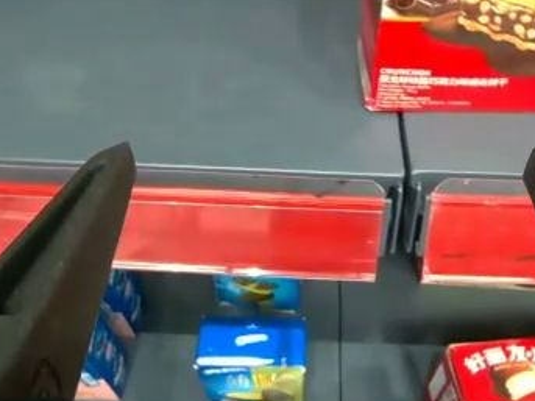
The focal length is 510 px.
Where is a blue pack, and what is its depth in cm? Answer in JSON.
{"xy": [253, 348], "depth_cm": 43.4}
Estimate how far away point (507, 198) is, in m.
0.196
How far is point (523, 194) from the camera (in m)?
0.196
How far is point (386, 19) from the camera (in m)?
0.189
